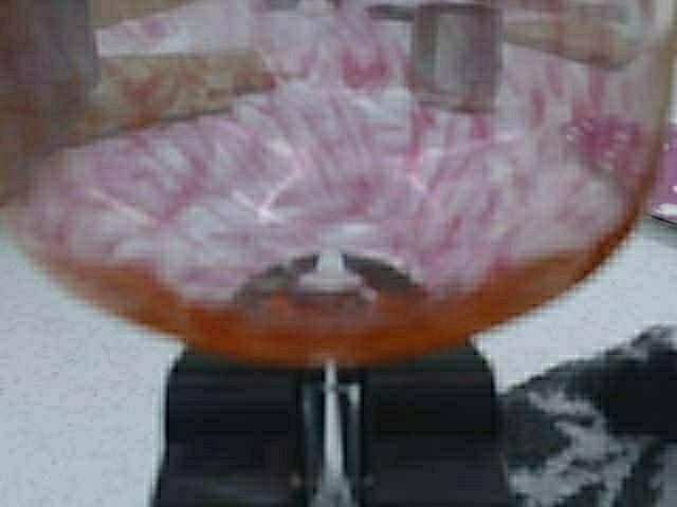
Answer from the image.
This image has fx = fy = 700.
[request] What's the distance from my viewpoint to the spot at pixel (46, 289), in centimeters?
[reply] 34.7 centimeters, roughly.
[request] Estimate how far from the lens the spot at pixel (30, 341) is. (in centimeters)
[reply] Roughly 31.0 centimeters from the viewpoint.
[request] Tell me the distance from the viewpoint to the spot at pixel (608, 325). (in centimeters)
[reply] The spot at pixel (608, 325) sits about 32.3 centimeters away.
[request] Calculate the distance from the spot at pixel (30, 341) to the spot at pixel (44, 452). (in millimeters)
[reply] I get 74 millimeters.
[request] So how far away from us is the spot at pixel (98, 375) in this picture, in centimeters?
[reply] Around 29.1 centimeters.
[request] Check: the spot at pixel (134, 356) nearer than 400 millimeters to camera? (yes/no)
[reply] Yes.
